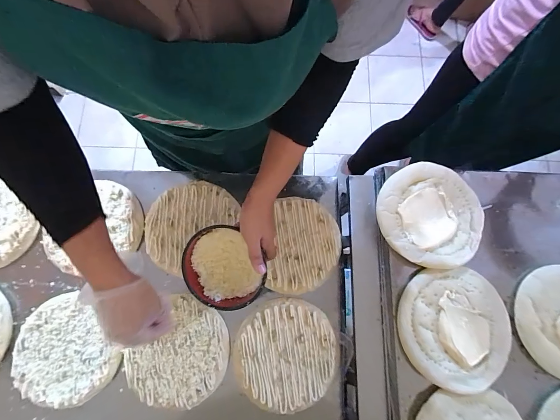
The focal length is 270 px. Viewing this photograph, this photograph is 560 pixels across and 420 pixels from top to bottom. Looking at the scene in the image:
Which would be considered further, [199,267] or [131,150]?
[131,150]

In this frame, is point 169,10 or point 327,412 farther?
point 327,412

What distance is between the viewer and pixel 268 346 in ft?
1.707

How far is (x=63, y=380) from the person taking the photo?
0.509 metres

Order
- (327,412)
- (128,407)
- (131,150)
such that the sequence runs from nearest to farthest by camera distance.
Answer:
(327,412)
(128,407)
(131,150)

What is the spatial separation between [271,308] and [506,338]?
42.5 cm

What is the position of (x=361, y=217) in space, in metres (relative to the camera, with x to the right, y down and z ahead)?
(0.176, 0.017, 0.587)

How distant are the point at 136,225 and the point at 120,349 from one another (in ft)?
0.801

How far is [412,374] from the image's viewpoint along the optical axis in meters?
0.463

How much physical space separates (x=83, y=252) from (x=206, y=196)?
28.4cm

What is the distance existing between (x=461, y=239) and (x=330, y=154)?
975 mm

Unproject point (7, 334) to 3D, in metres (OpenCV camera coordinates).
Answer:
(-0.533, 0.244, 0.535)

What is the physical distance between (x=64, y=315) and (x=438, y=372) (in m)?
0.690

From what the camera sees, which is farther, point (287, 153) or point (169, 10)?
point (287, 153)

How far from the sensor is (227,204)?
59.0 cm

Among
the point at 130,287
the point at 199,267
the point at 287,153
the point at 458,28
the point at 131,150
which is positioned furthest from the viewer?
the point at 458,28

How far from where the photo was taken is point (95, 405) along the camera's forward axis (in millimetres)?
645

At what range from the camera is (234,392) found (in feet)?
1.920

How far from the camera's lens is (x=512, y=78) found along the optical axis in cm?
56.1

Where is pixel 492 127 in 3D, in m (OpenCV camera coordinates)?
(0.516, -0.199, 0.663)

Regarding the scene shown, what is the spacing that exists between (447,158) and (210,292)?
29.02 inches

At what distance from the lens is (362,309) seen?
20.63 inches

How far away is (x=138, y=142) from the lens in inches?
54.50
